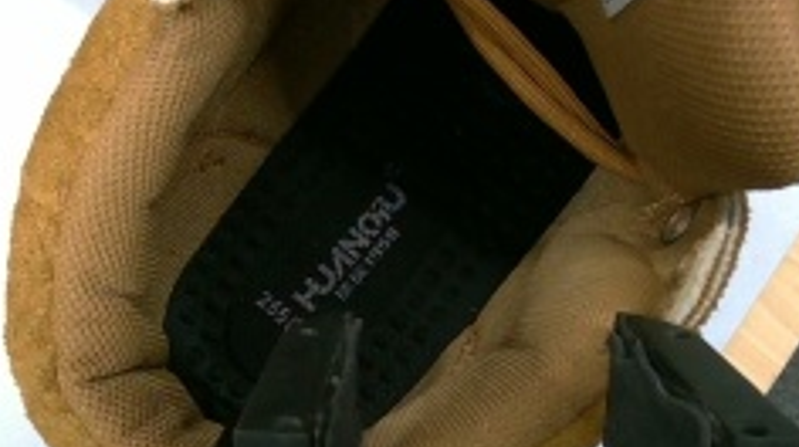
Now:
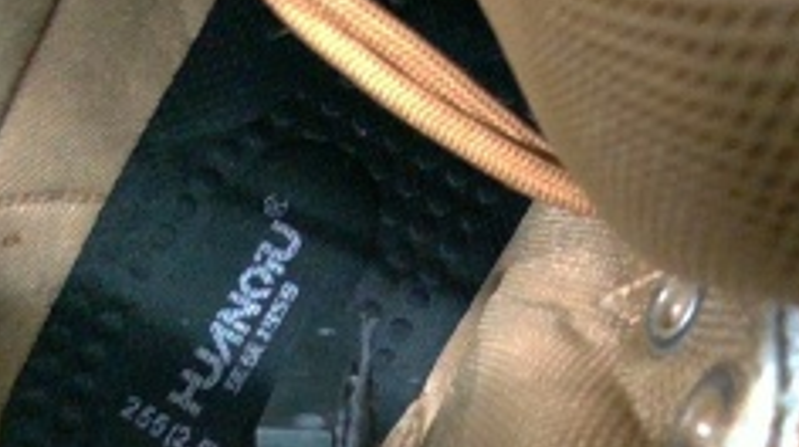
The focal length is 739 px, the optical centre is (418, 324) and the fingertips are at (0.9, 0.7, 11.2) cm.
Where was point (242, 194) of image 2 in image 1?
[368, 161]
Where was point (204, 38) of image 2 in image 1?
[359, 50]
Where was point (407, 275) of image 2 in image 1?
[477, 236]
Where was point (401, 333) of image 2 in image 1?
[466, 277]
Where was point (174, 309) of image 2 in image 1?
[307, 234]
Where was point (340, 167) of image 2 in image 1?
[440, 154]
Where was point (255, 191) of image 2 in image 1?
[378, 159]
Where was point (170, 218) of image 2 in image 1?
[315, 169]
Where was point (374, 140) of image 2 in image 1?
[466, 139]
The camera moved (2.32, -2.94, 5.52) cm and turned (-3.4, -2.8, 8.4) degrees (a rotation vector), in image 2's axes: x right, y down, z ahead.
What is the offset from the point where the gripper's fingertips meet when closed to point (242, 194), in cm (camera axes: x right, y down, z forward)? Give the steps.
Same point in image 1: (368, 161)
Lens distortion: small
Corrected for the turn = (368, 161) rotated by (3.4, 2.8, -8.4) degrees = (377, 122)
Disparity in x = 377 - 242 = 135 px
Pixels from centre = 377 - 418 = -41 px
Depth = (focal length * move right - pixels from centre * move ahead) / disparity = (739 * 2.32 - (-41) * 5.52) / 135 = (1714.48 - (-226.32)) / 135 = 1940.8 / 135 = 14.4 cm
Right of the camera = (x - centre x) * depth / focal length = (242 - 418) * 14.4 / 739 = -3.4 cm
Down from the camera = (y - centre y) * depth / focal length = (194 - 324) * 14.4 / 739 = -2.5 cm
Offset = (right, down, depth) - fingertips = (-3.4, -2.5, 14.4) - (0.9, 0.7, 11.2) = (-4.3, -3.2, 3.2) cm
Is that point where the fingertips would close? no
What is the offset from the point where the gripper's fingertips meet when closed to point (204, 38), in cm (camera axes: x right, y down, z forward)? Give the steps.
Same point in image 1: (359, 50)
Lens distortion: small
Corrected for the turn = (359, 50) rotated by (3.4, 2.8, -8.4) degrees = (351, 10)
Disparity in x = 351 - 204 = 147 px
Pixels from centre = 351 - 418 = -67 px
Depth = (focal length * move right - pixels from centre * move ahead) / disparity = (739 * 2.32 - (-67) * 5.52) / 147 = (1714.48 - (-369.84)) / 147 = 2084.32 / 147 = 14.2 cm
Right of the camera = (x - centre x) * depth / focal length = (204 - 418) * 14.2 / 739 = -4.1 cm
Down from the camera = (y - centre y) * depth / focal length = (38 - 324) * 14.2 / 739 = -5.5 cm
Offset = (right, down, depth) - fingertips = (-4.1, -5.5, 14.2) - (0.9, 0.7, 11.2) = (-5.0, -6.2, 3.0) cm
Is that point where the fingertips would close? no
